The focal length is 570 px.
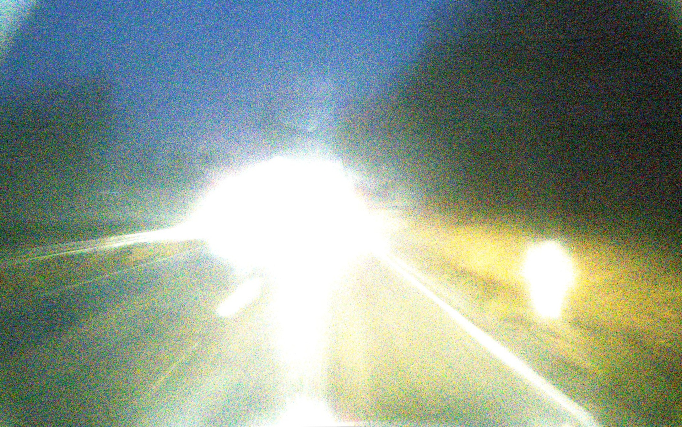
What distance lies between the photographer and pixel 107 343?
6580 mm

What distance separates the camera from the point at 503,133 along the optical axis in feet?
79.4

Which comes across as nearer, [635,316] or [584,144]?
[635,316]

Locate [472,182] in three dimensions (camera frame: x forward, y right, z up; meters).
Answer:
(28.07, 6.19, 1.30)

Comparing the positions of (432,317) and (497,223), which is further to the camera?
(497,223)

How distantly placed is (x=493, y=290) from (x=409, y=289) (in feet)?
7.05

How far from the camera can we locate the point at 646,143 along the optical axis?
505 inches

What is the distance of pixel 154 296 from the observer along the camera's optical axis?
32.9 feet

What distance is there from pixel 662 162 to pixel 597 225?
10.7ft

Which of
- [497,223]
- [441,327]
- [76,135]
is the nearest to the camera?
[441,327]

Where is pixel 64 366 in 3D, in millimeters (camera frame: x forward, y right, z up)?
(5598, -2758, -1453)

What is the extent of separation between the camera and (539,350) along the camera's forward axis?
627 cm

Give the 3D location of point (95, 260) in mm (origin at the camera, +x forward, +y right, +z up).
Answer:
(15212, -6676, -1264)

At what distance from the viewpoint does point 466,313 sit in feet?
28.1

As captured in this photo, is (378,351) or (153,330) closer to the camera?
(378,351)

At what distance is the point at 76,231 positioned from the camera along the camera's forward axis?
89.4 feet

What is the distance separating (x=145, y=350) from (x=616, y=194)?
11055 millimetres

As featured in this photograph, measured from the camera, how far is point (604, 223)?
11340mm

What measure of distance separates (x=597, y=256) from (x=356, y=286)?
4.58 metres

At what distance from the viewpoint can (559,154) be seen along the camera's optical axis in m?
17.5

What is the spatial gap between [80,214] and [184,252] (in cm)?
933

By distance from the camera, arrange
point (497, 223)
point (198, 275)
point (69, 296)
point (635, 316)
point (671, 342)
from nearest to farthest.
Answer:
1. point (671, 342)
2. point (635, 316)
3. point (69, 296)
4. point (198, 275)
5. point (497, 223)

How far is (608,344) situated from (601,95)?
14.2 metres
